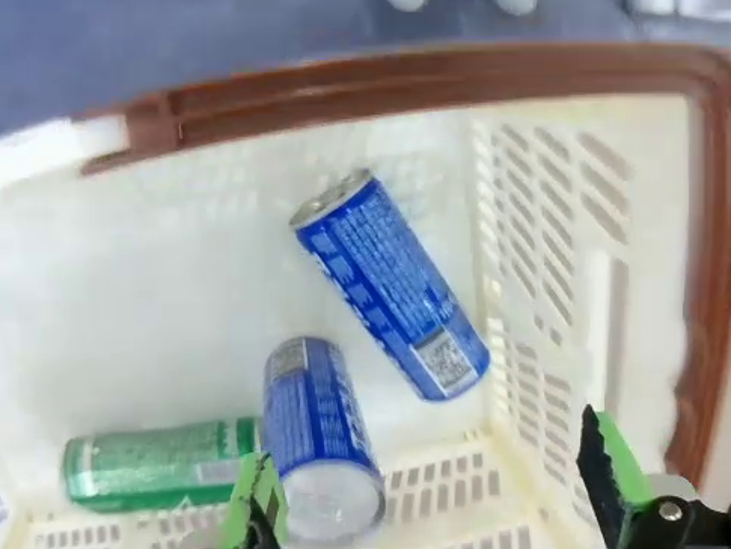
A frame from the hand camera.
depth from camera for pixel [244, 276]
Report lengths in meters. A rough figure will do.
That's 0.31 m.

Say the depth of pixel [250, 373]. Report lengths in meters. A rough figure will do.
It's roughly 0.33 m from the lens.

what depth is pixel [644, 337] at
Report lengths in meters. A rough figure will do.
0.16 m from the camera.

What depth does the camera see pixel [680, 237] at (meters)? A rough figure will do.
About 0.13 m from the camera.

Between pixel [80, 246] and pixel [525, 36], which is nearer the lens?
Going with pixel [80, 246].

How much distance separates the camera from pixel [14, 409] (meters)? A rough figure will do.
0.31 m, roughly.

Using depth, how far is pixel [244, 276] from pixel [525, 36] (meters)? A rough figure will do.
Best guess: 1.12 m.

